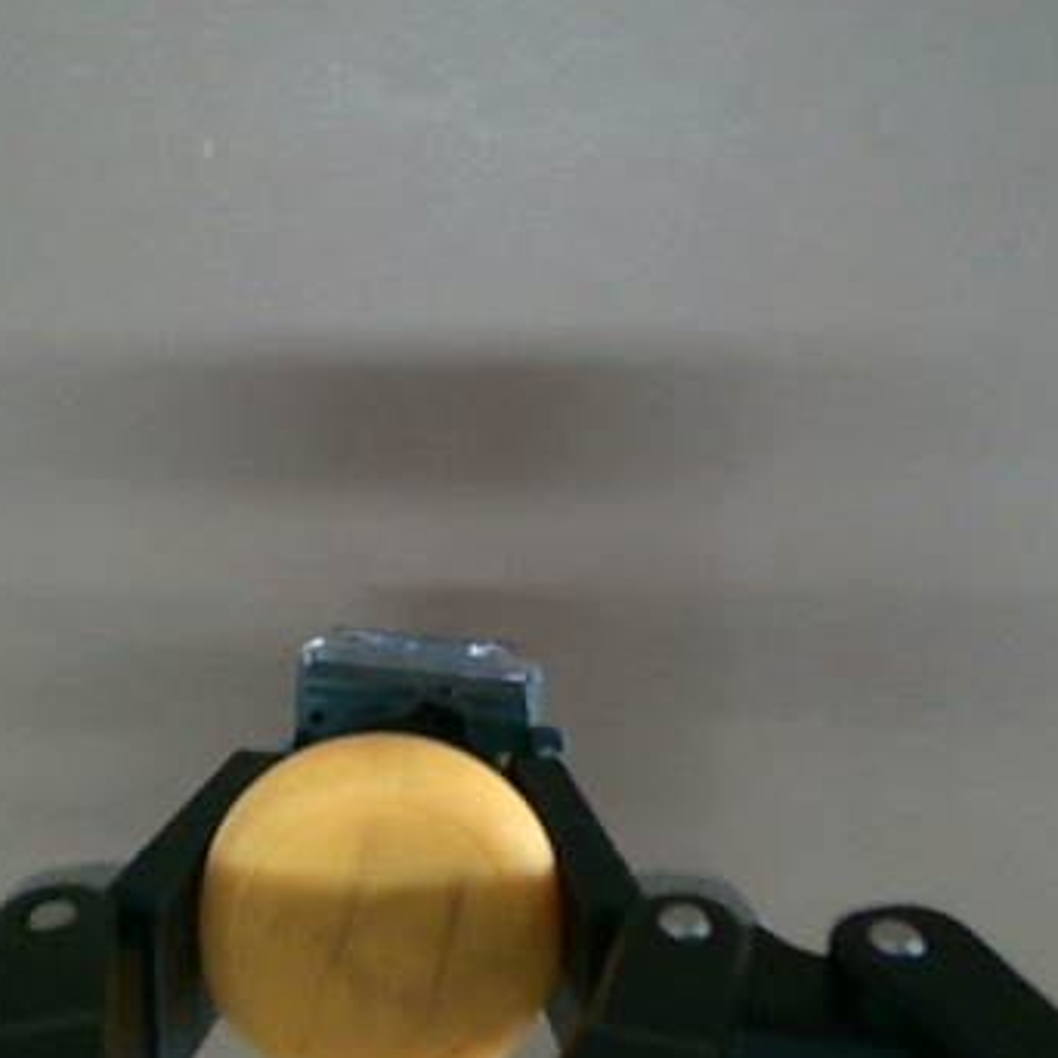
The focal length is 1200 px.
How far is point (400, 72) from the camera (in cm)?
25.1
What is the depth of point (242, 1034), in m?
0.124
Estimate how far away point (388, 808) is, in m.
0.124
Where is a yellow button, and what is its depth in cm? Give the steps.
Position in the image: (385, 877)
Edges: (202, 920), (558, 920)
Apparent size = 558 - 202 = 356 px
Physical size ≈ 3.7 cm
Distance from the camera = focal length · physical size / apparent size = 1200 · 3.7 / 356 = 12.5 cm
